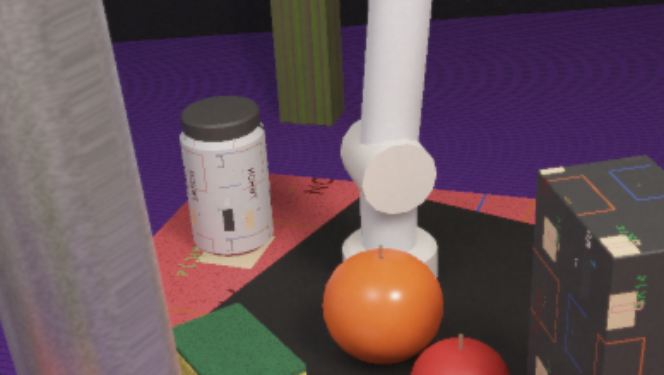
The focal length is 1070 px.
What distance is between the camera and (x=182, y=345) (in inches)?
28.39

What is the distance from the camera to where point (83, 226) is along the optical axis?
265 mm

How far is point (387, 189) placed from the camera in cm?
78.0

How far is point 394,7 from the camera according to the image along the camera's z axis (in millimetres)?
735

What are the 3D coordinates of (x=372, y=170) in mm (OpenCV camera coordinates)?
(28, -12, 770)

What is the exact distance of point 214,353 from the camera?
710 mm

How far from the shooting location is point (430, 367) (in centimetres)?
66.0

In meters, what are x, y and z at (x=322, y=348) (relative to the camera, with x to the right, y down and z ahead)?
(-0.007, 0.117, 0.772)

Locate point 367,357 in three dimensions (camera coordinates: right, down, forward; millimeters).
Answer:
(24, 116, 727)

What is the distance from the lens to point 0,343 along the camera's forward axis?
234.1cm

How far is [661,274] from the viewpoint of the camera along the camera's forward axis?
1.736 ft

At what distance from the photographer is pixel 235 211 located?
87.4 centimetres
